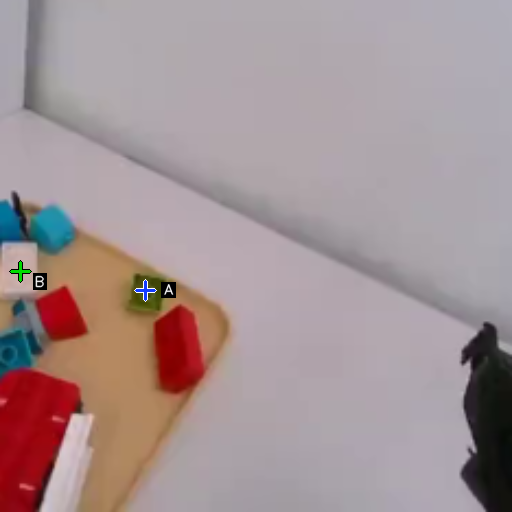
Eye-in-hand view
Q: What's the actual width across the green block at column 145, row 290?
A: Roughly 3.2 cm.
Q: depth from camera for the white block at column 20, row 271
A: Roughly 48.7 cm.
